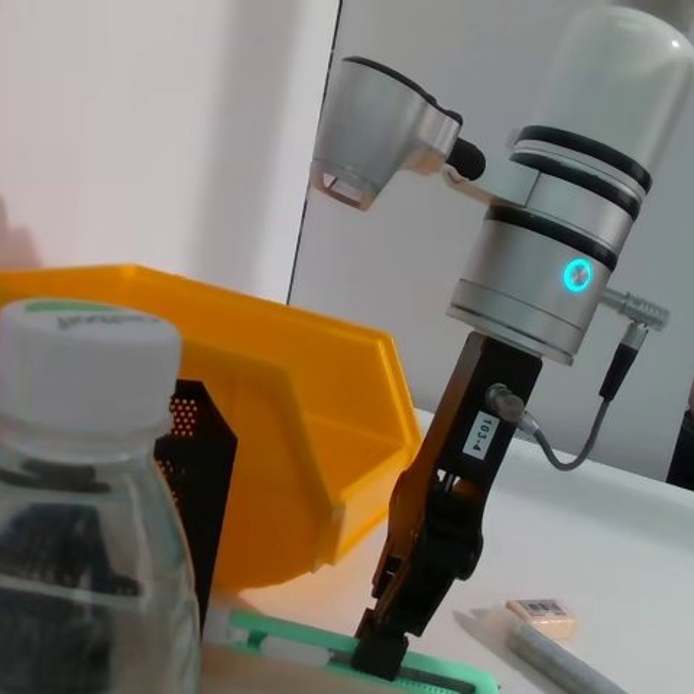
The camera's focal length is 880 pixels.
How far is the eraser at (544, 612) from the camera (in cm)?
44.8
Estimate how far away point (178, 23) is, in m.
0.632
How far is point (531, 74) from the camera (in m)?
0.812
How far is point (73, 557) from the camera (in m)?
0.162
